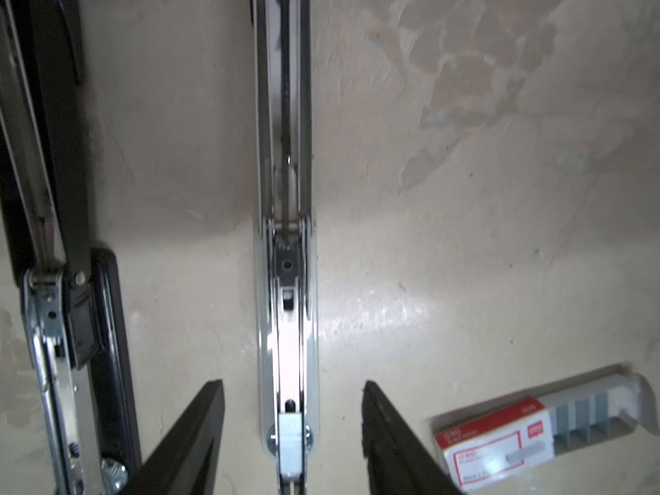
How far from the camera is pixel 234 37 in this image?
0.12 metres

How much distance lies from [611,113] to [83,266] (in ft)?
0.88

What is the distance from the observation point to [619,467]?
23.3cm

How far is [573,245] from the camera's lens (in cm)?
17.7

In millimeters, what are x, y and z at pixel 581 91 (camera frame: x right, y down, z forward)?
(121, -71, 153)

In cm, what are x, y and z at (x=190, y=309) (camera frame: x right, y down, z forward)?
(-7.8, 3.3, 14.6)

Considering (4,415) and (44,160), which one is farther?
(4,415)

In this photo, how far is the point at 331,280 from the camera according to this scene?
6.14 inches

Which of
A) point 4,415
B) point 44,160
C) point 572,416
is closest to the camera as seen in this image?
point 44,160

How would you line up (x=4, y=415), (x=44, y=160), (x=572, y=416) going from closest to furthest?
1. (x=44, y=160)
2. (x=4, y=415)
3. (x=572, y=416)

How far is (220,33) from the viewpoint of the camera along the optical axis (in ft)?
0.38

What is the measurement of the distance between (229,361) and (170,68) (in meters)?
0.15

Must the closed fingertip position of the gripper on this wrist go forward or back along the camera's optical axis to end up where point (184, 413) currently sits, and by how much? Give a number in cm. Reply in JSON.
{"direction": "back", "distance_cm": 1.9}

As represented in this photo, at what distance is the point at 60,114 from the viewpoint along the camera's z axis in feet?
0.32

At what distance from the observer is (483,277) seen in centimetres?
17.2

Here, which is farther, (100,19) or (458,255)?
(458,255)

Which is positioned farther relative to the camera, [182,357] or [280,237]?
[182,357]

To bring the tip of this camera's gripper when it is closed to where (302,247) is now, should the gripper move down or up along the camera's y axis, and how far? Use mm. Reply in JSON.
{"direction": "up", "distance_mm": 48}

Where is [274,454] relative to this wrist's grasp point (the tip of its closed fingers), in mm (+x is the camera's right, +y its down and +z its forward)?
(-22, 78, 86)

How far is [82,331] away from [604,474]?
1.141ft

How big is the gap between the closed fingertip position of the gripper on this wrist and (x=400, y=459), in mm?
42

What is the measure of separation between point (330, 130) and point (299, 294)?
75mm

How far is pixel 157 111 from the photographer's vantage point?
0.388ft

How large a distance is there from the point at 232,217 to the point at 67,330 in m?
0.09

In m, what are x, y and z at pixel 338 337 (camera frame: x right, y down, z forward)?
(0.004, 0.049, 0.166)

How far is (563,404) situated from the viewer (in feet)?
0.64

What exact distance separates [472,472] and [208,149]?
0.24m
